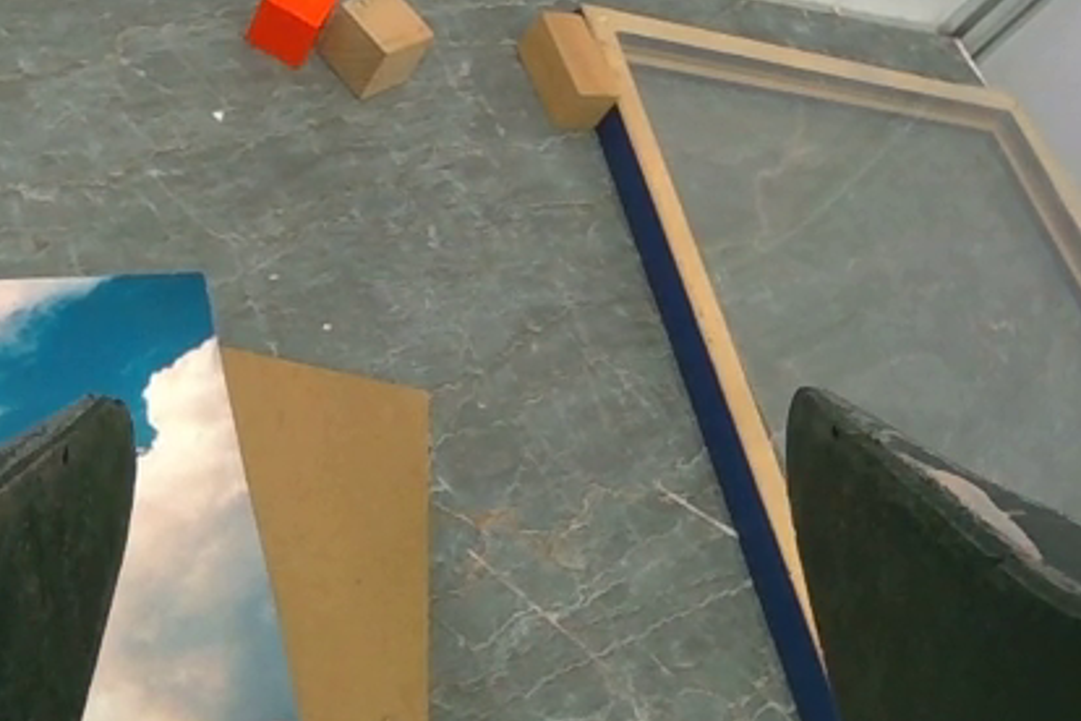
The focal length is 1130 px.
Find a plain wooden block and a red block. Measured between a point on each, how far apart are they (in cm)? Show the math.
Plain wooden block: at (374, 45), depth: about 45.4 cm
Red block: at (296, 3), depth: about 45.0 cm
Difference across the image: about 3.5 cm
Depth difference = 45.4 - 45.0 = 0.4 cm
Total distance = sqrt(difference across the image^2 + depth difference^2) = sqrt(3.5^2 + 0.4^2) = 3.5 cm
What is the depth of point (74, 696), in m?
0.125
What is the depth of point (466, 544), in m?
0.379
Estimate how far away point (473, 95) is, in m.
0.508
